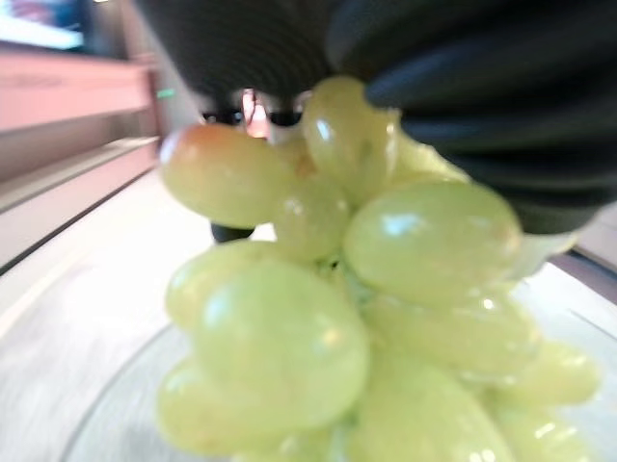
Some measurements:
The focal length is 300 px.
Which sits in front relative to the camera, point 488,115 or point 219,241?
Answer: point 488,115
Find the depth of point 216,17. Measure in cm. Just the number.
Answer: 4.8
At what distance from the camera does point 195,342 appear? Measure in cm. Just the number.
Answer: 6.6
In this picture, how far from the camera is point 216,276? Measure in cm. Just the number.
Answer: 6.7
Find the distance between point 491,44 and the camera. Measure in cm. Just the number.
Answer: 3.6
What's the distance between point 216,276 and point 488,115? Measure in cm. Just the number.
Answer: 5.9
